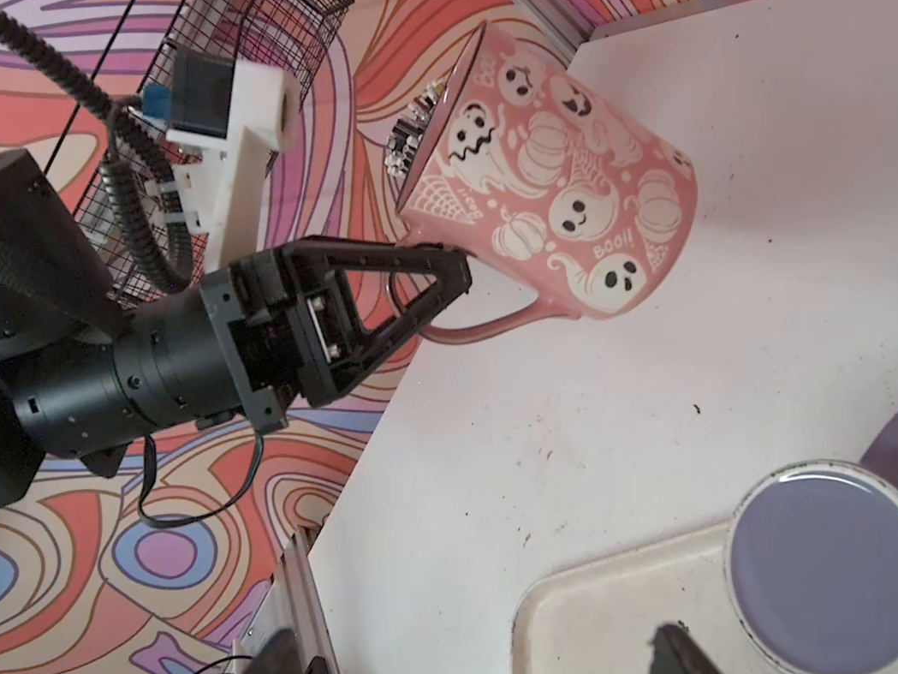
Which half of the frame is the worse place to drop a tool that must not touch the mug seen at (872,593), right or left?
right
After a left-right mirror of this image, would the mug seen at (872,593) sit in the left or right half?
left
